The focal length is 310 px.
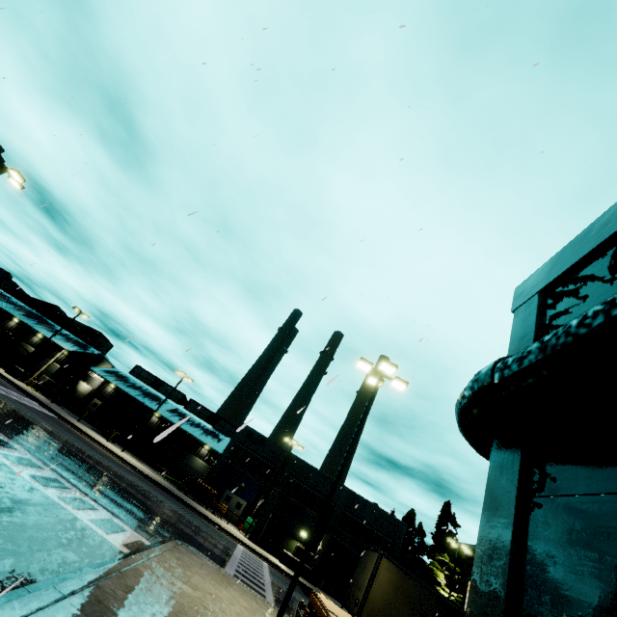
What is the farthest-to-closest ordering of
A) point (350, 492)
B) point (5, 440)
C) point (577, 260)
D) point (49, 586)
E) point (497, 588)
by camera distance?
point (350, 492) > point (5, 440) > point (577, 260) > point (49, 586) > point (497, 588)

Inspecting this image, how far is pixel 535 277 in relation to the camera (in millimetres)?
8430

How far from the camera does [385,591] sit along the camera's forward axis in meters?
14.0

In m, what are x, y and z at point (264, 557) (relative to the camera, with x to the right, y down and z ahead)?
(-3.67, 20.88, 25.84)

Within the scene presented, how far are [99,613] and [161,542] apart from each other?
8444mm

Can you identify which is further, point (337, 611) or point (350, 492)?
point (350, 492)

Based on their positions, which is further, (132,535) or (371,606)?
(371,606)

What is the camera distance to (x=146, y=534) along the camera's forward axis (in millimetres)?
12469

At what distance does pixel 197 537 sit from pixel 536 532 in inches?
760

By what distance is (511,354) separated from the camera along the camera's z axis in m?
7.70

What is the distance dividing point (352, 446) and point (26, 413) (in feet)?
75.1

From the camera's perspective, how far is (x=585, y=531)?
13.5 ft

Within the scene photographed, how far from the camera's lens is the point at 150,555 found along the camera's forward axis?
9523mm

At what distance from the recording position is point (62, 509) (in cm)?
956

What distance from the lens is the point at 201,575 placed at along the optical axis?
10.9 m

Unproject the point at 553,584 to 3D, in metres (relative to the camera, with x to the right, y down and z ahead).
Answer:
(3.30, 3.71, 4.14)

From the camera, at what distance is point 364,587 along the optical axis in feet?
46.7

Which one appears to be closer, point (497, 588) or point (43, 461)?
point (497, 588)

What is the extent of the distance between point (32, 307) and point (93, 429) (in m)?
25.5

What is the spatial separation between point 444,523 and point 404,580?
26.5 metres

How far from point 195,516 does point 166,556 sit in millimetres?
17536

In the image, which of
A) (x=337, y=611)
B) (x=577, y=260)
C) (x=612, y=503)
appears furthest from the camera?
(x=337, y=611)

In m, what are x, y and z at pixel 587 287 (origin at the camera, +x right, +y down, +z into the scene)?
(5.94, -0.44, 6.57)
